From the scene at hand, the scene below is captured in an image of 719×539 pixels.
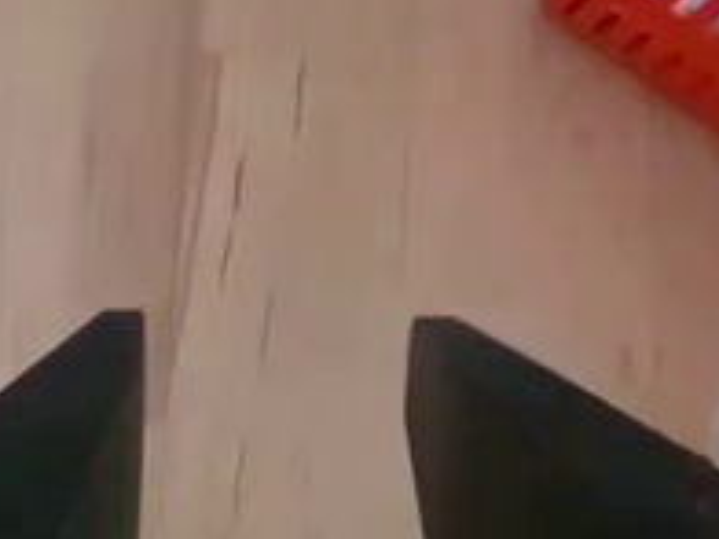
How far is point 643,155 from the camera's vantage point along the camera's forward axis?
249 mm

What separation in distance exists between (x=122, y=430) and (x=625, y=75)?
191 millimetres

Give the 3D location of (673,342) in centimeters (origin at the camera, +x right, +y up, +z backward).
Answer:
(5.9, -1.3, -24.1)

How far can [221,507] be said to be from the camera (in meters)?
0.211

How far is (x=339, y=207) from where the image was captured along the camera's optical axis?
230 mm

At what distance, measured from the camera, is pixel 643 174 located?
0.815 ft

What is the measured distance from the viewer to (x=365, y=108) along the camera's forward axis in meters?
0.236

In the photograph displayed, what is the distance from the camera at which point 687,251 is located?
0.808 feet

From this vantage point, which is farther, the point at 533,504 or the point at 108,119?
the point at 108,119

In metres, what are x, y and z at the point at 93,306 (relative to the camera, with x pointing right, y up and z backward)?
(-0.048, -0.007, -0.213)

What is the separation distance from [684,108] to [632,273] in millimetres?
37

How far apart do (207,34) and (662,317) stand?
0.340ft

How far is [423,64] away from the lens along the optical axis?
242 millimetres

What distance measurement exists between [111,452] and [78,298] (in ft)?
0.453

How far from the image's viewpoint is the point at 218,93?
0.229m

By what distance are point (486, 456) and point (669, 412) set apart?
0.154m

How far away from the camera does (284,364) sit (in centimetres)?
22.0

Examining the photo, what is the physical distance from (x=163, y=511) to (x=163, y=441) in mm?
12

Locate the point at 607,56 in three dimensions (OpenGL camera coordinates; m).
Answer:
(0.050, 0.044, -0.251)
